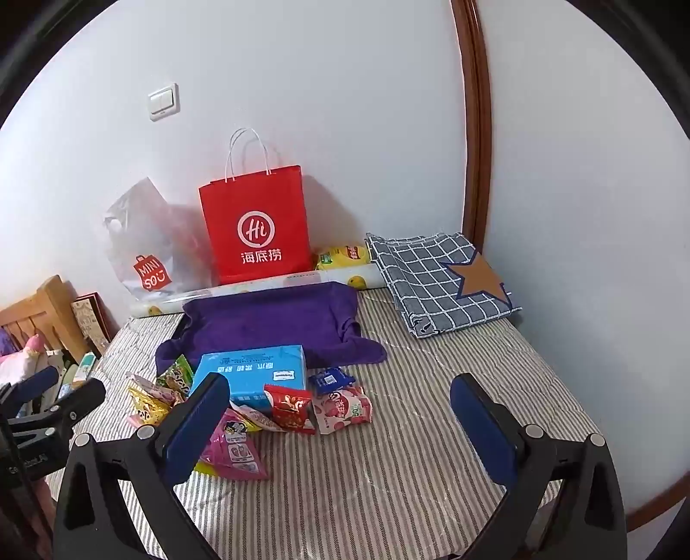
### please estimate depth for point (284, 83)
455mm

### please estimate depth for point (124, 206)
391mm

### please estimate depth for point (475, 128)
525mm

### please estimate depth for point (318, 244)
702mm

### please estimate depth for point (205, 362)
334mm

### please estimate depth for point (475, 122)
515mm

